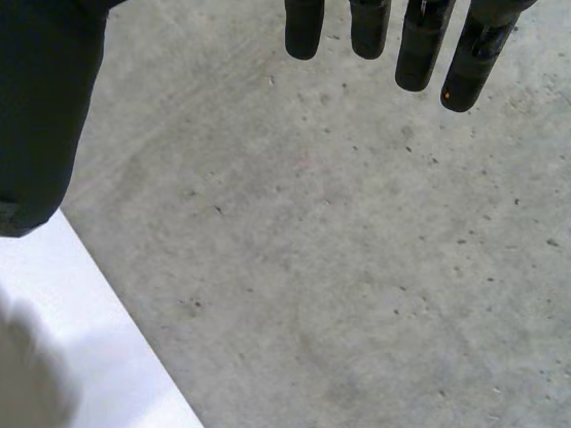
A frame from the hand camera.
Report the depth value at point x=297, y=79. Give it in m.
0.493 meters

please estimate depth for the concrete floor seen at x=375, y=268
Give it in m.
0.467 meters

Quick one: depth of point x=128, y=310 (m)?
0.508 meters

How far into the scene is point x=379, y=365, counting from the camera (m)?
0.461 meters

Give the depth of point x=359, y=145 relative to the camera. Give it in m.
0.477 meters

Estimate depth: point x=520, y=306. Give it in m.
0.442 meters

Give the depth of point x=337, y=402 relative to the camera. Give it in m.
0.465 meters

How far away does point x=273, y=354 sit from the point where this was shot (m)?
0.479 meters

